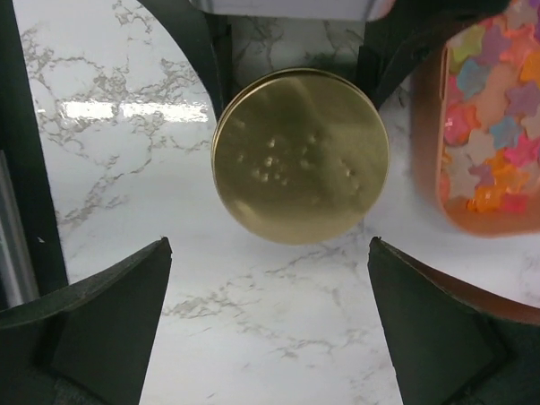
depth to pixel 503,116	8.4 inches
point-to-point distance the lid @ 299,155–pixel 474,159	4.9 inches
direct distance pixel 21,45–pixel 364,345	12.6 inches
pixel 474,159 camera distance	8.4 inches
distance from camera to the lid @ 299,155	6.2 inches
pixel 364,345 distance from viewpoint	11.4 inches
